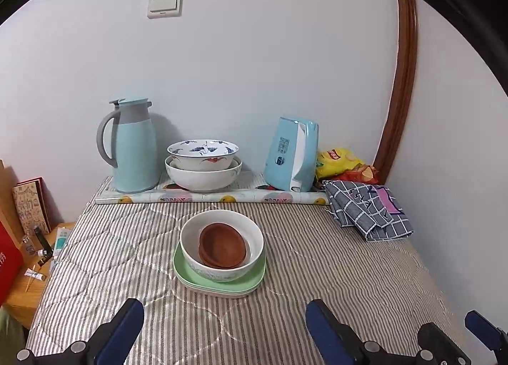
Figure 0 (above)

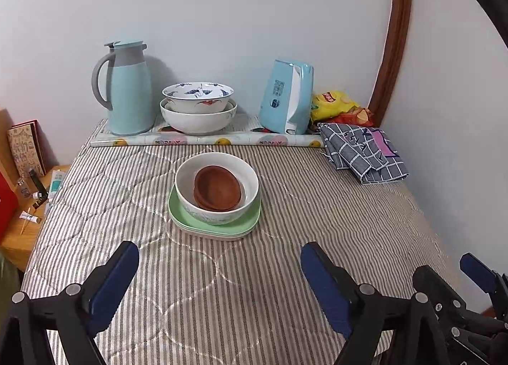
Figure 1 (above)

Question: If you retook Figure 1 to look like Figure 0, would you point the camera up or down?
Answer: up

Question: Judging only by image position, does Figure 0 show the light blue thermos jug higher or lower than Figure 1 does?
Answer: lower

